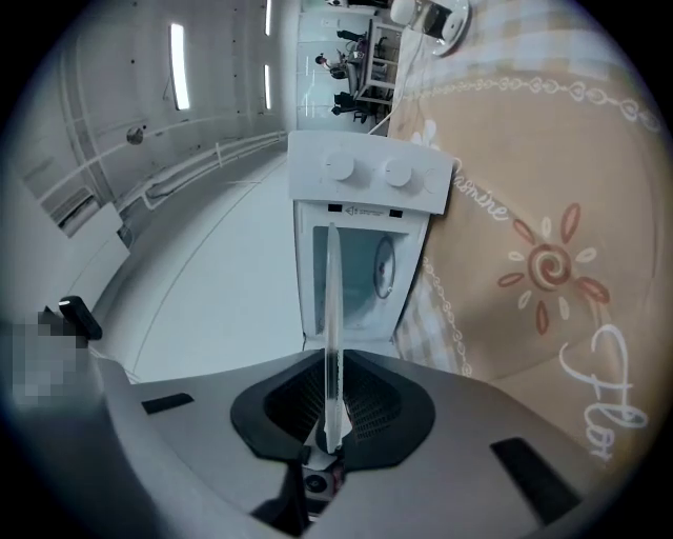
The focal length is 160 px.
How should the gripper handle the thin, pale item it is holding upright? Keep a steady, gentle grip and move it slowly so it doesn't slip or knock against anything.
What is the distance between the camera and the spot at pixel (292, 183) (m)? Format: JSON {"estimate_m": 0.200}
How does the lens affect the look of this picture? It is a wide fisheye view, with curved lines and dark corners.
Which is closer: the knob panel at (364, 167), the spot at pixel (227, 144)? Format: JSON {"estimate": "knob panel at (364, 167)"}
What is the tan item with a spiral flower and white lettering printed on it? A tablecloth
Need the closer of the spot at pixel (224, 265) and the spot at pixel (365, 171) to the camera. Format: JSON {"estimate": "spot at pixel (365, 171)"}
